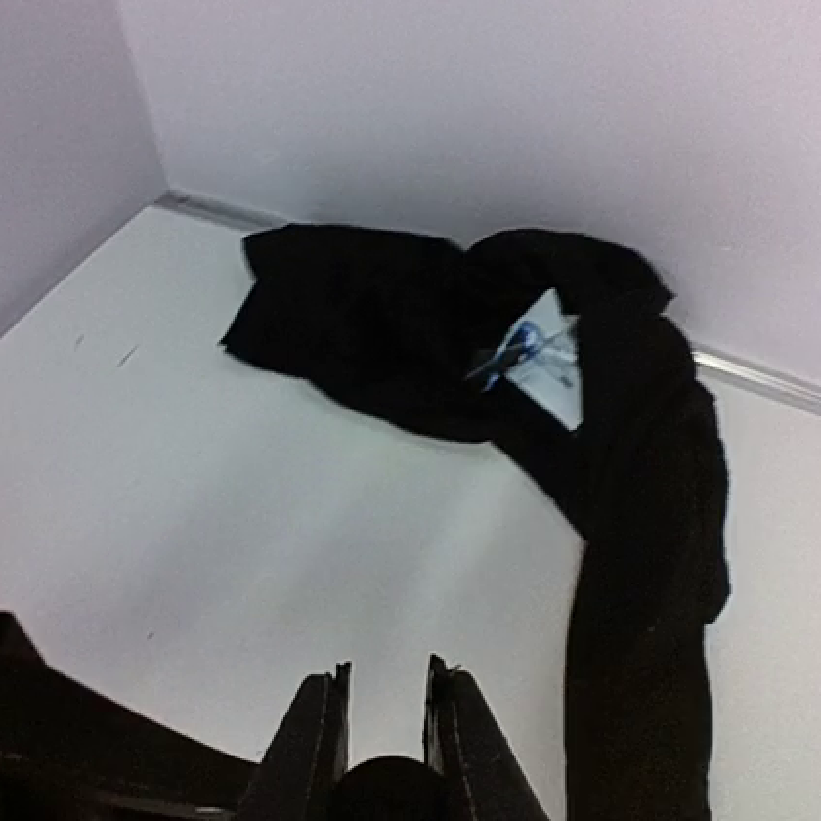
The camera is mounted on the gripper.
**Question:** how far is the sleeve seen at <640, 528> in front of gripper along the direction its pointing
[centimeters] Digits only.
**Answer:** 21.9

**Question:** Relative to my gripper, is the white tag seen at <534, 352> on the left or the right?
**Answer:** right

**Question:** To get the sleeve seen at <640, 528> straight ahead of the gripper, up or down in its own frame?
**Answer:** down

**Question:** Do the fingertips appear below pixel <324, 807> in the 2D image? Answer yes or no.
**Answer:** no

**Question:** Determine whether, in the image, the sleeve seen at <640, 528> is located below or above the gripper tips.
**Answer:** above

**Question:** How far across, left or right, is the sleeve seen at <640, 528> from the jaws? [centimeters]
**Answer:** 14.3 to the right

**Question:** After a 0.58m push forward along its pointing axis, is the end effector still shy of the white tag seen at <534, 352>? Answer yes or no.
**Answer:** no

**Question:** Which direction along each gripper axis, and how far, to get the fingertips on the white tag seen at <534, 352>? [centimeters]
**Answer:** 10.1 to the right, 12.1 down, 36.0 forward

